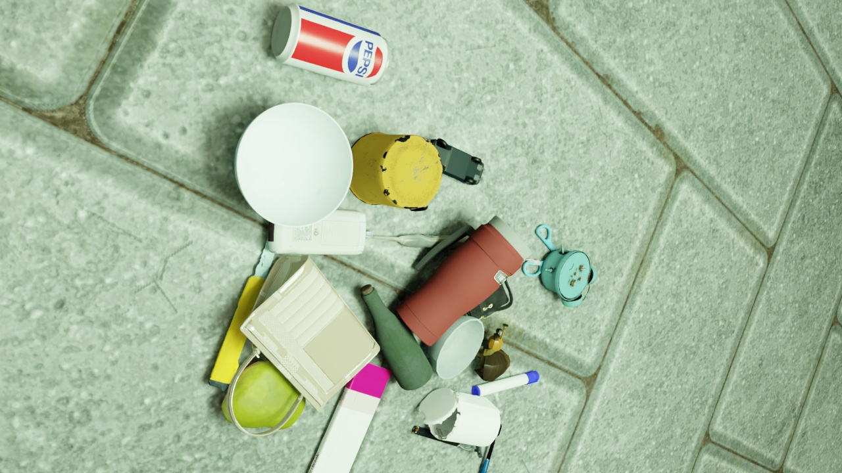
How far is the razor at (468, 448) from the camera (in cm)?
98.4
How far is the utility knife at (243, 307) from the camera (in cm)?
75.8
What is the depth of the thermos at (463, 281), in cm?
87.7
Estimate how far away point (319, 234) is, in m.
0.778
